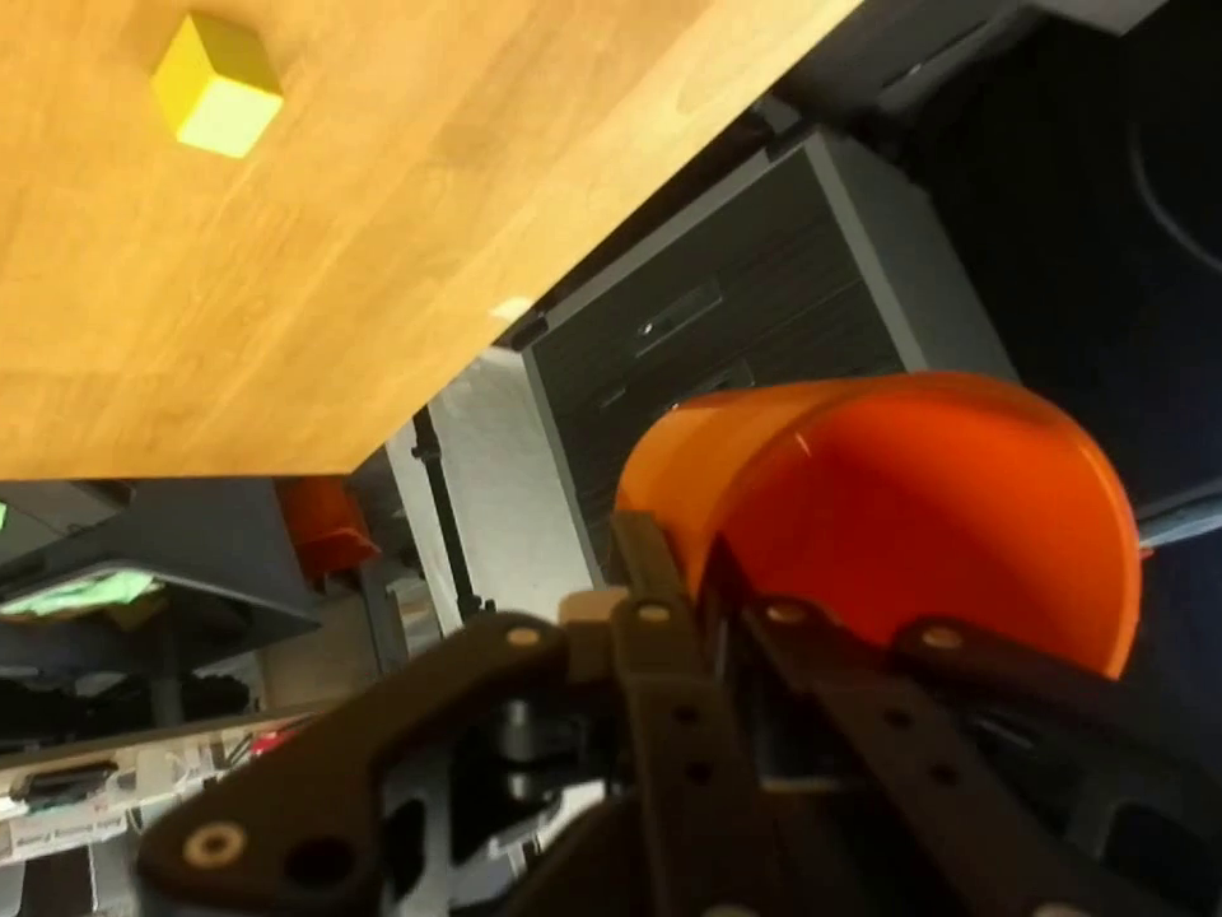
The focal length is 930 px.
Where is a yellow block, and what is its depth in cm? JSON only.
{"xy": [218, 93], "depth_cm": 33.9}
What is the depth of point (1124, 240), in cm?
162.0
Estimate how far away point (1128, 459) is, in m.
1.713
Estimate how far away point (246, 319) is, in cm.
53.4
